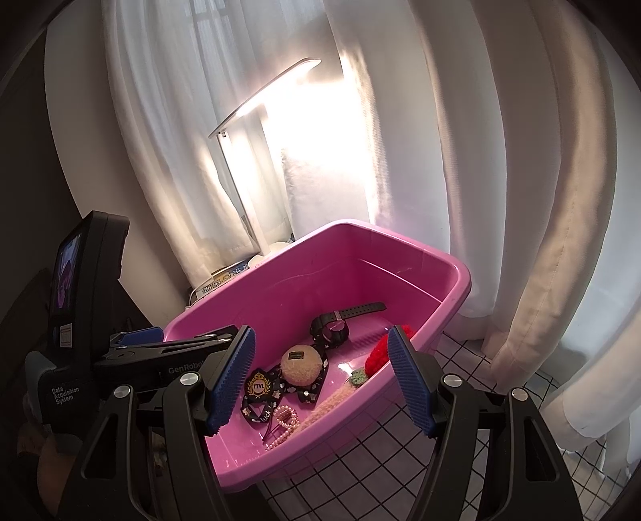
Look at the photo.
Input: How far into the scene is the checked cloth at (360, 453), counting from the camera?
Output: 27 cm
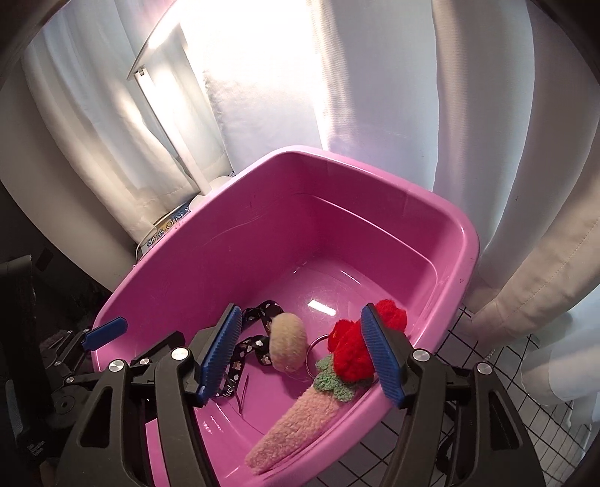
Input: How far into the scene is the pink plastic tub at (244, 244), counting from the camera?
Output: 29 cm
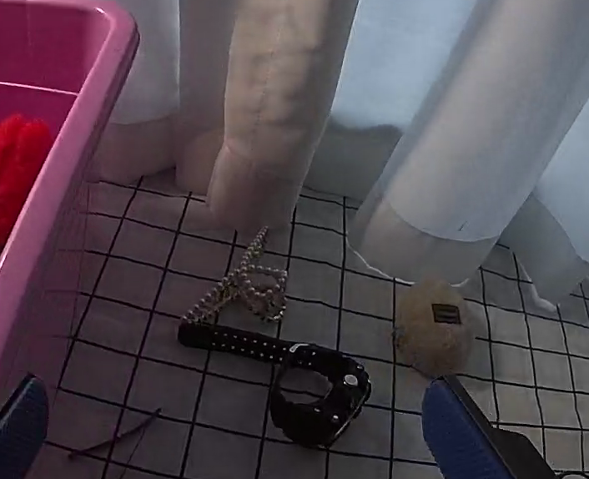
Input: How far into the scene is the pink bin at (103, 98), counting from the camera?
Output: 21 cm
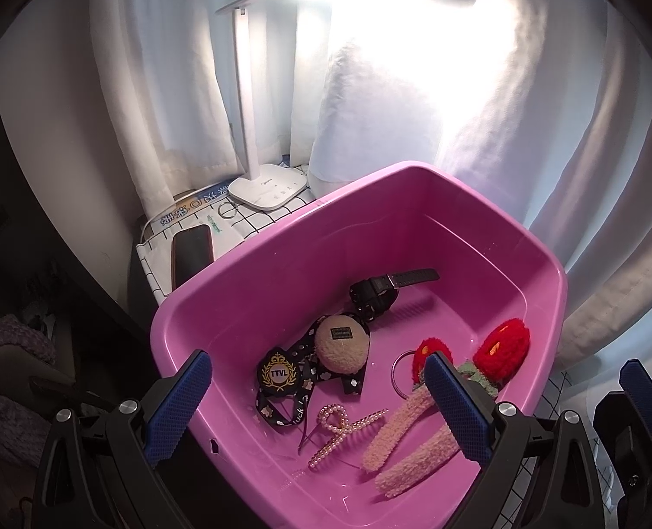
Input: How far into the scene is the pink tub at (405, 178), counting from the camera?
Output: 30 cm
